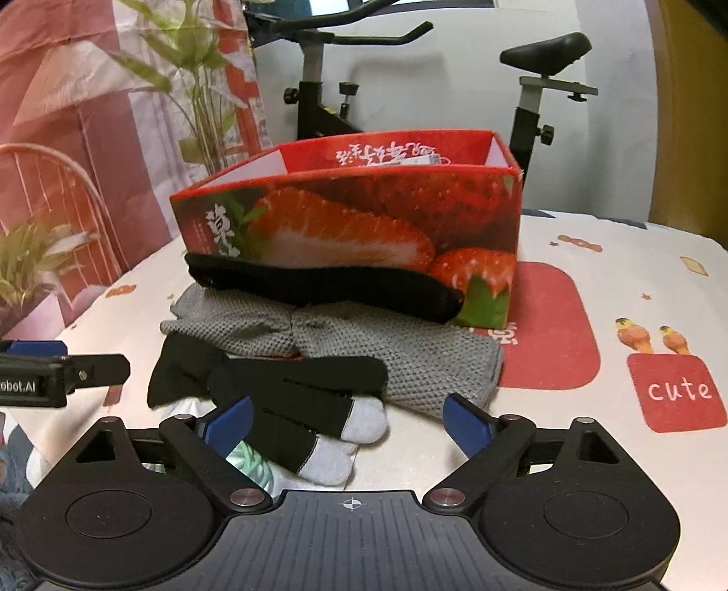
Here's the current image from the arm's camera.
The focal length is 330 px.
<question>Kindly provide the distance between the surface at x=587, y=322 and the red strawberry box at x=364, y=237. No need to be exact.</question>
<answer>From the surface at x=587, y=322 to the red strawberry box at x=364, y=237 it is 8 inches.</answer>
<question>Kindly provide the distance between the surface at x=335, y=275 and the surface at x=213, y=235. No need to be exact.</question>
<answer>From the surface at x=335, y=275 to the surface at x=213, y=235 it is 5 inches.</answer>
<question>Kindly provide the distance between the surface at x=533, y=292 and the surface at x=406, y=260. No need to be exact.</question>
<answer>From the surface at x=533, y=292 to the surface at x=406, y=260 it is 6 inches.</answer>
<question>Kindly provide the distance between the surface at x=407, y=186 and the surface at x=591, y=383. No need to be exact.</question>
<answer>From the surface at x=407, y=186 to the surface at x=591, y=383 it is 8 inches.</answer>
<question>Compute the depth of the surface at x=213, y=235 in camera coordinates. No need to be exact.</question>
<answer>Relative to the camera, the surface at x=213, y=235 sits at a depth of 12 inches.</answer>
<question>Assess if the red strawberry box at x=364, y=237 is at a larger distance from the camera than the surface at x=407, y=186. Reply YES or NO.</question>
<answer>YES</answer>
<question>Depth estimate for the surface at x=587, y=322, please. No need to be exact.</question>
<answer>The surface at x=587, y=322 sits 10 inches from the camera.</answer>
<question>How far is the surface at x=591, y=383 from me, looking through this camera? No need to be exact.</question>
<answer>The distance from the camera to the surface at x=591, y=383 is 8 inches.</answer>
